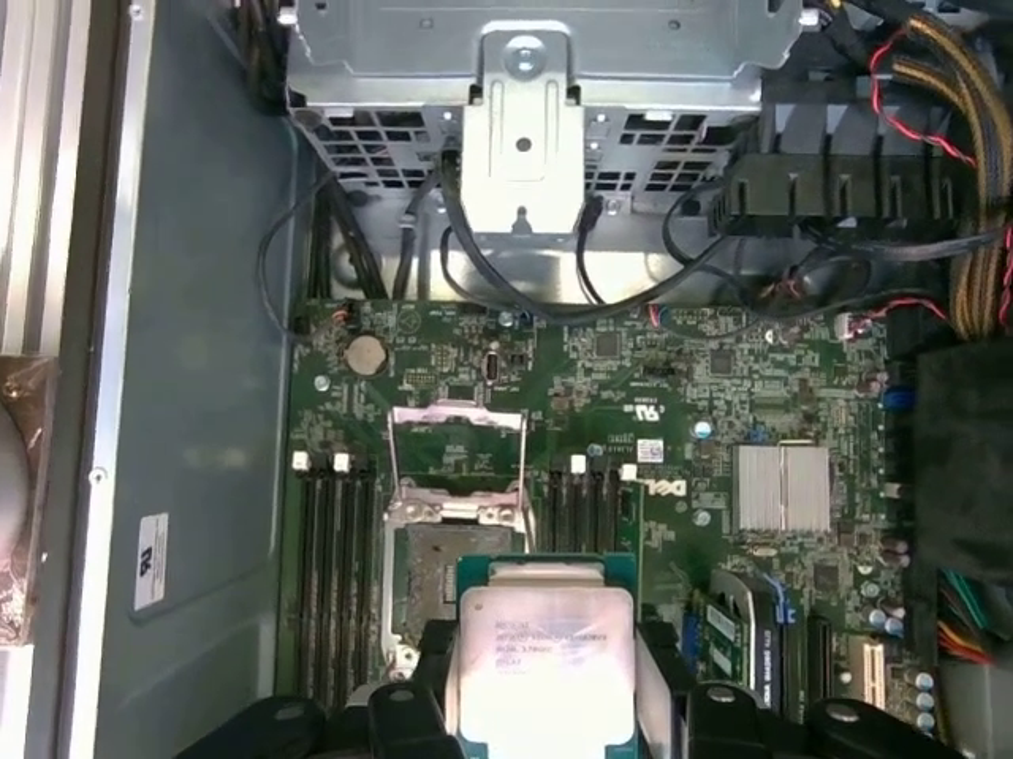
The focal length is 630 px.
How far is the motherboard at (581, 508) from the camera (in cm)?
31.8
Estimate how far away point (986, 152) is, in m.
0.233
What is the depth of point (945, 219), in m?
0.252
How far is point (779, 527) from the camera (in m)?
0.304
